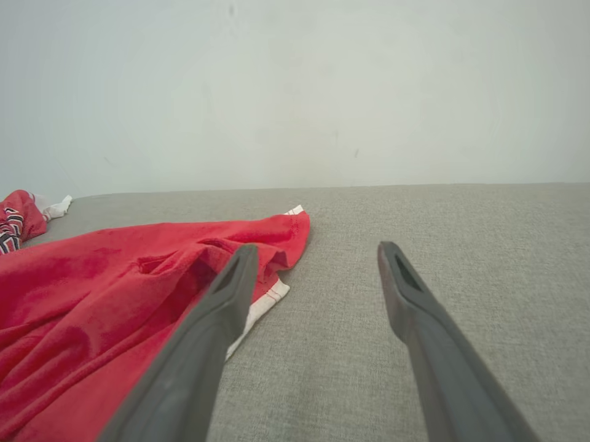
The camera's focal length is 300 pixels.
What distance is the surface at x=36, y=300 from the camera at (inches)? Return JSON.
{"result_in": 9.7}

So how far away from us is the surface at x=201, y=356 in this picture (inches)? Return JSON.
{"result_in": 2.7}

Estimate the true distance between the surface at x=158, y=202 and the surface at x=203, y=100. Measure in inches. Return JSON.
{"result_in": 9.6}

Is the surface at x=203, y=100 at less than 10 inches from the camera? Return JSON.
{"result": false}

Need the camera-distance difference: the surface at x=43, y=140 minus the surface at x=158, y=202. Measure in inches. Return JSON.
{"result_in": 12.6}

